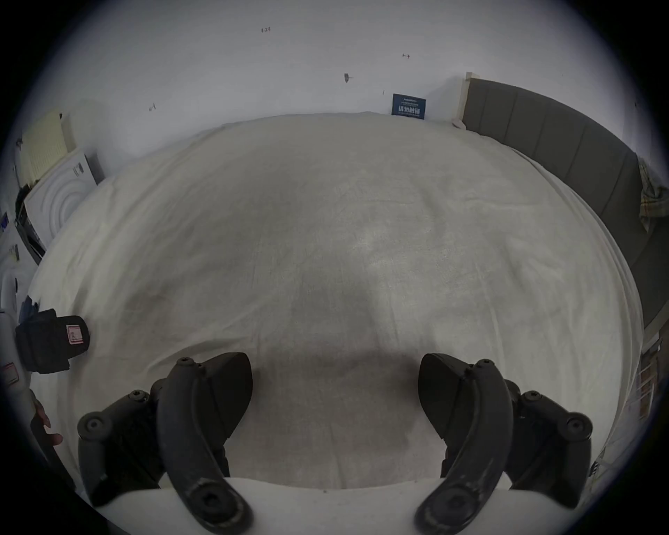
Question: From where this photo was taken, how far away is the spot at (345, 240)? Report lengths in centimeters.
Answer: Roughly 14.8 centimeters from the viewpoint.

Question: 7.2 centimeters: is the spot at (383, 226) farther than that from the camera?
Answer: yes

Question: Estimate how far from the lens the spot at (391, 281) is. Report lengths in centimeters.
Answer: About 12.6 centimeters from the camera.

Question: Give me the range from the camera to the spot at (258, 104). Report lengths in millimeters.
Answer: The depth is 649 millimeters.

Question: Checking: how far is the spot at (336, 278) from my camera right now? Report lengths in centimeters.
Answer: 12.6 centimeters, roughly.

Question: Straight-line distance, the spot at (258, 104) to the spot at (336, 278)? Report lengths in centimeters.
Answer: ~97.0 centimeters

